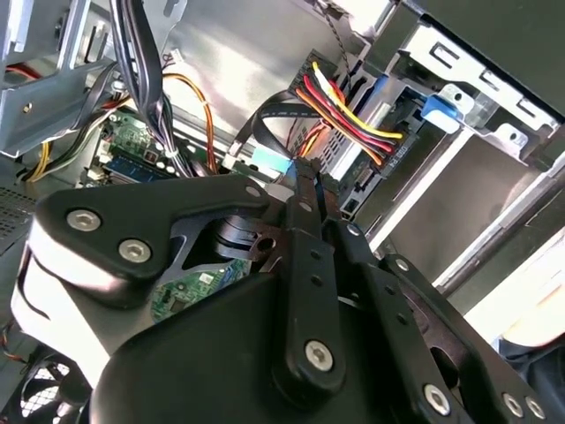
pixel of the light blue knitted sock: no light blue knitted sock visible
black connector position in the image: [397, 148]
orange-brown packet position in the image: orange-brown packet not visible
